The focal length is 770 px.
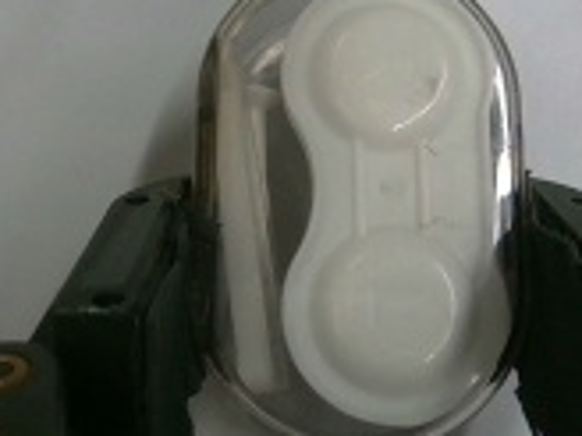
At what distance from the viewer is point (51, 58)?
0.432ft

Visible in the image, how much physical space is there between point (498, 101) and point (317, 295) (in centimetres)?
3.2

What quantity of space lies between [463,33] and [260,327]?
0.04 m

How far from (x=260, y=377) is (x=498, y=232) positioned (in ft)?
0.10

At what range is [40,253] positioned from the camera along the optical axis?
0.410ft

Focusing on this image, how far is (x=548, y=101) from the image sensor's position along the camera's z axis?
129 millimetres

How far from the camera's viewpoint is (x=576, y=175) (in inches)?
4.99

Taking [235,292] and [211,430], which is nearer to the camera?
[235,292]

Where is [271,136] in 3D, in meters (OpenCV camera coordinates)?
(-0.002, -0.009, 0.086)

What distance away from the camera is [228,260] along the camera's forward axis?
8.6 cm

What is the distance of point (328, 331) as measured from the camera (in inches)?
3.08

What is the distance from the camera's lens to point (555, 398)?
8.2 centimetres

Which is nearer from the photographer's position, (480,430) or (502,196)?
(502,196)

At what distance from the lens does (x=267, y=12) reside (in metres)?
0.09

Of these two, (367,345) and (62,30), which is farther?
(62,30)

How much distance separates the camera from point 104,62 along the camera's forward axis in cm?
13.2

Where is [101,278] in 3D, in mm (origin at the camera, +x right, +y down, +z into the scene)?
(-19, 6, 77)

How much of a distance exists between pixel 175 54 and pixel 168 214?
0.162 ft

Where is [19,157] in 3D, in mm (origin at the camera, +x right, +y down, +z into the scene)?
(-45, -10, 128)

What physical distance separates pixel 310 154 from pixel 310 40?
0.01 m
